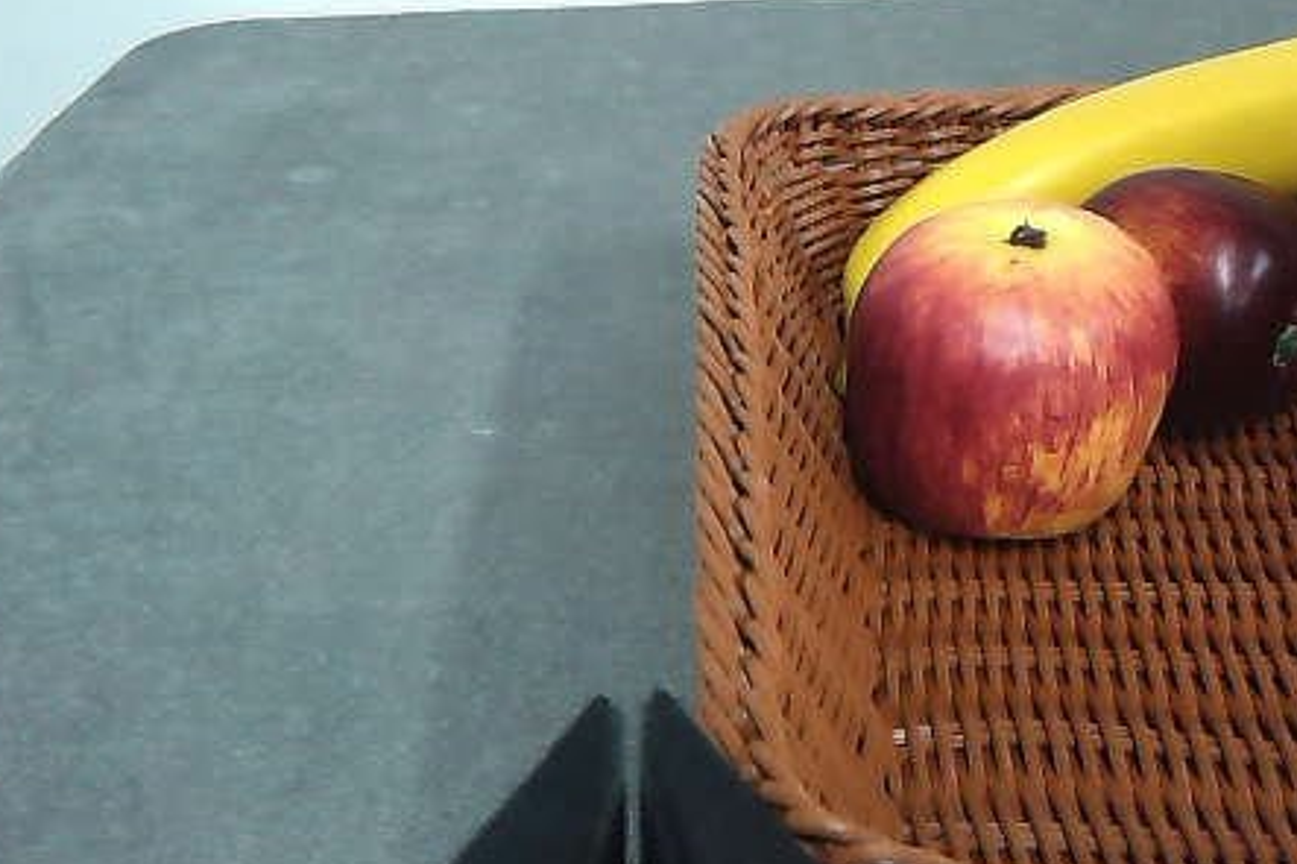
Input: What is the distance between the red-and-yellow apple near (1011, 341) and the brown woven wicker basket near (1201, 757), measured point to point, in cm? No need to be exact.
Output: 9 centimetres
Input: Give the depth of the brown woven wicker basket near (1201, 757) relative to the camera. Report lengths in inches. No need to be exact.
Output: 10 inches
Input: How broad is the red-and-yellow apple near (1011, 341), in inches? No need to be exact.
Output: 3 inches
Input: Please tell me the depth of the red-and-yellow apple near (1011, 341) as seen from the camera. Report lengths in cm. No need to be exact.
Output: 27 centimetres
